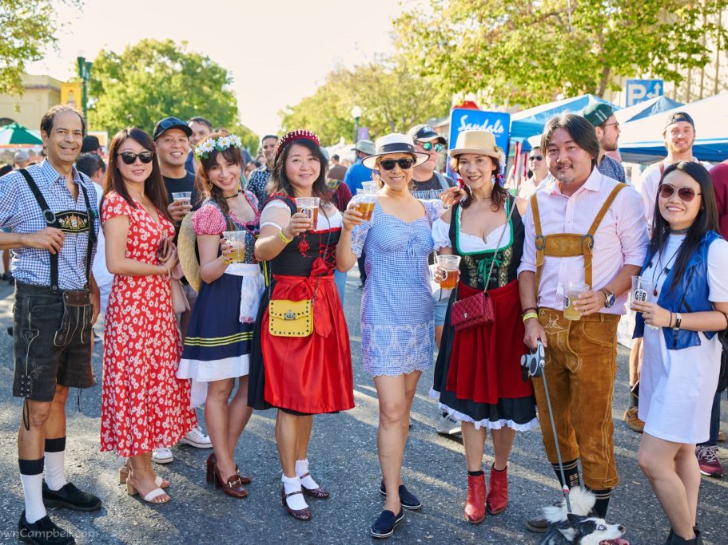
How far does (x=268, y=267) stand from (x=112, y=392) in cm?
115

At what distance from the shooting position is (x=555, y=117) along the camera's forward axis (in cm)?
358

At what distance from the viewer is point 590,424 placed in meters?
3.52

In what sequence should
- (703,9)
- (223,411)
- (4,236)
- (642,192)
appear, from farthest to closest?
(703,9)
(642,192)
(223,411)
(4,236)

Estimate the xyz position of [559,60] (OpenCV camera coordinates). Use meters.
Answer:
(4.66, -5.06, 16.27)

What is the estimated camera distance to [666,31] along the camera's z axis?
1590 centimetres

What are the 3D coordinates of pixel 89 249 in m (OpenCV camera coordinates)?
(-1.55, -0.13, 3.85)

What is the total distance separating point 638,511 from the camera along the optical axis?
3.99 m

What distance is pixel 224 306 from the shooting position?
4.12 metres

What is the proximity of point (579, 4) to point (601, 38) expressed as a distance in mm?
1100

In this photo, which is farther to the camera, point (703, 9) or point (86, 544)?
point (703, 9)

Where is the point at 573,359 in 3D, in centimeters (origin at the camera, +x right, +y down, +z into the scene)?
(107, 45, 351)

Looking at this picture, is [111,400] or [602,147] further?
[602,147]

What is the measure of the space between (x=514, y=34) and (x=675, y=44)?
12.8ft

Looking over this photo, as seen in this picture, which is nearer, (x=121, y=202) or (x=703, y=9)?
(x=121, y=202)

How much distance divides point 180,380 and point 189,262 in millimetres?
729

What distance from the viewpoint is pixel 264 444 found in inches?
199

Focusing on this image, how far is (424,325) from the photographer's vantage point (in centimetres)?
401

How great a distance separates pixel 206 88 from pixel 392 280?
5469 centimetres

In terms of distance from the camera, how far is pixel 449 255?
365cm

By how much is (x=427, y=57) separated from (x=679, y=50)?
654 cm

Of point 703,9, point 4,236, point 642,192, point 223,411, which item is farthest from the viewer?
point 703,9

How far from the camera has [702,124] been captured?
24.8 ft
